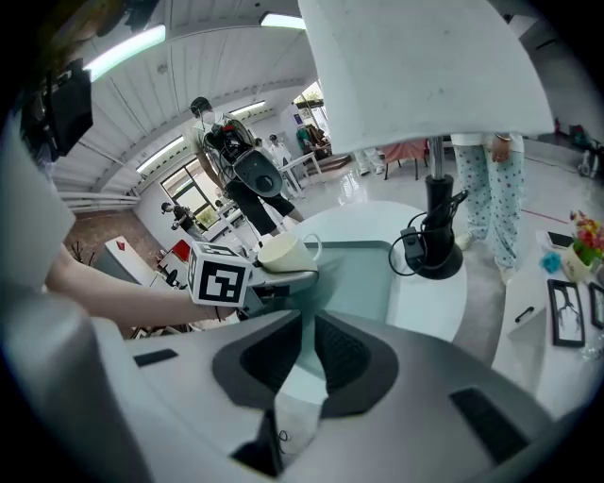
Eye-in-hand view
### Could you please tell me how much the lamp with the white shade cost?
I'm sorry, but the photo doesn't show what the lamp cost.

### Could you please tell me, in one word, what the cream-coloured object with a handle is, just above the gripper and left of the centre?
Cup

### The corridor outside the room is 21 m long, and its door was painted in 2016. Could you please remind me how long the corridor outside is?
The corridor outside is 21 m long.

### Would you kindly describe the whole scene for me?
This is a wide, fisheye view of a bright indoor room with a white ceiling and strip lights, seen from above a gripper. In front is a round white table with a cup, a tray and a lamp, and a white surface at the right holds flowers and dark frames. Several people are around the room, including one wearing a backpack.

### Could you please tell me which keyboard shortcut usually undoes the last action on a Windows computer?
Ctrl + Z

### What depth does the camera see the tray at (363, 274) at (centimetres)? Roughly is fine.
24 centimetres.

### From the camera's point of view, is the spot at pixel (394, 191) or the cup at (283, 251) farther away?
The spot at pixel (394, 191).

